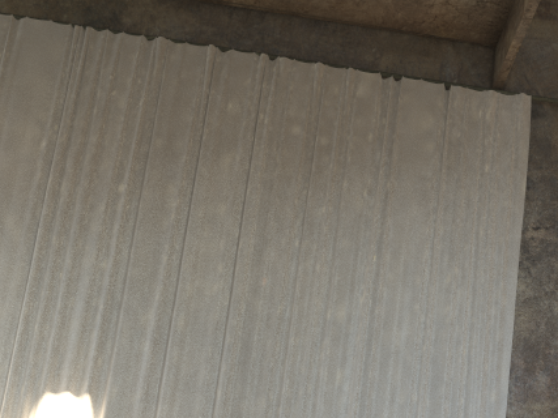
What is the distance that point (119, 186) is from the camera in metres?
12.7

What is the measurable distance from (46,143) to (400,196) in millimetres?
3869

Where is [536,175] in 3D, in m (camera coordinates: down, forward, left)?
(-0.36, 13.25, -2.90)

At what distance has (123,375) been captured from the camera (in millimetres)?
11718

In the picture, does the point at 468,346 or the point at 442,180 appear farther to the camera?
the point at 442,180

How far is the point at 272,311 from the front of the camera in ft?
39.8

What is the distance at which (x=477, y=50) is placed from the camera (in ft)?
45.7

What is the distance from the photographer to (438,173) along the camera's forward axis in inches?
514

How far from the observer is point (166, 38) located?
13.6m

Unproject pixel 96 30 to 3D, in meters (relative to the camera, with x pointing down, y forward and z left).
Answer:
(-1.92, 13.56, 2.03)

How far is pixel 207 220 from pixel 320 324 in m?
1.67

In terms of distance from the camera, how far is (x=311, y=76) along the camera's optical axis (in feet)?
44.1

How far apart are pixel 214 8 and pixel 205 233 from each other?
2882 mm

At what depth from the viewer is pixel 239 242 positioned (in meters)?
12.4

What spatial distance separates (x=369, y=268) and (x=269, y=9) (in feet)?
11.2

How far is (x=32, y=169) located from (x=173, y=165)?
1.50 metres

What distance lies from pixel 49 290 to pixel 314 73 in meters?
3.88

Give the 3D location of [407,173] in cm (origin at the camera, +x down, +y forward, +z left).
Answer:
(-38, 1299, -141)

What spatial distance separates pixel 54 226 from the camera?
12.4m

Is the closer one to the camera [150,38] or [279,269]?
[279,269]

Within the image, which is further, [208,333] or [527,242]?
[527,242]
